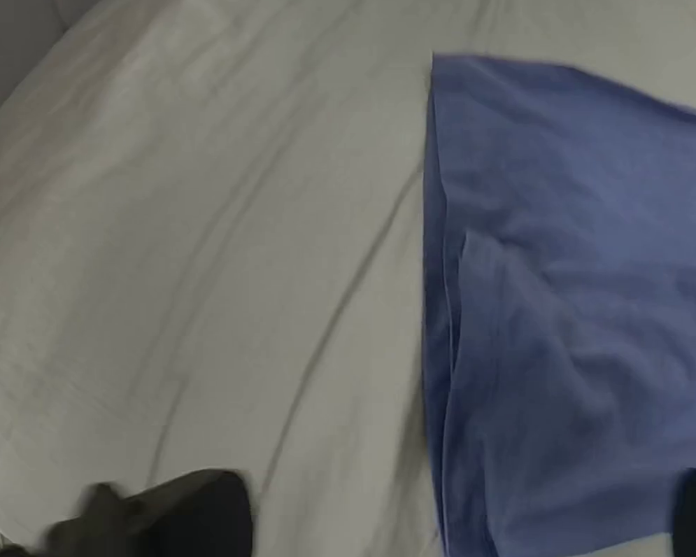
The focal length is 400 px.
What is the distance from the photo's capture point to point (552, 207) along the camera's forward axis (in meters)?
0.205

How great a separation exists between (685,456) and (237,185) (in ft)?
0.956

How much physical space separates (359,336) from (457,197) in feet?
0.309

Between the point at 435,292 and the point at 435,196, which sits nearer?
the point at 435,292

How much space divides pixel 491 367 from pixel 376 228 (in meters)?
0.092

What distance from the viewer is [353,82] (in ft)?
0.867

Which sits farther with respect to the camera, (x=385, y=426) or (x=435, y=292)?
(x=435, y=292)

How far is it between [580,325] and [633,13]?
440 millimetres

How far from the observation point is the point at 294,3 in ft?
1.084

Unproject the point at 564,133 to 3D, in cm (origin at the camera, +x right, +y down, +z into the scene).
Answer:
(14.2, -10.3, 23.1)

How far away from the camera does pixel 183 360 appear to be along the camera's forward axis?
0.189m

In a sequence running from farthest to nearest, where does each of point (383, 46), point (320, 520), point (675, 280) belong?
1. point (383, 46)
2. point (675, 280)
3. point (320, 520)

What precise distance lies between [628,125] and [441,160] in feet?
0.524

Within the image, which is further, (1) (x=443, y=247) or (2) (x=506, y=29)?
(2) (x=506, y=29)

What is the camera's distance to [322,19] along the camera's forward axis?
0.311 meters

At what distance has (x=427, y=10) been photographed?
309 millimetres

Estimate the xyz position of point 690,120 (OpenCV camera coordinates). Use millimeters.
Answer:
(285, -148, 237)

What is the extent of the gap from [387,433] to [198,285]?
121 mm

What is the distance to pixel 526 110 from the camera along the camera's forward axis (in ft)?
0.794

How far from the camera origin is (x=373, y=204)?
216 mm

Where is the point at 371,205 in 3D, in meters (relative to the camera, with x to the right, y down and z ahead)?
(0.012, -0.040, 0.216)

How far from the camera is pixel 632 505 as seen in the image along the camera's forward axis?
0.436 ft

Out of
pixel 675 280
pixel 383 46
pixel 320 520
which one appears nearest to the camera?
pixel 320 520
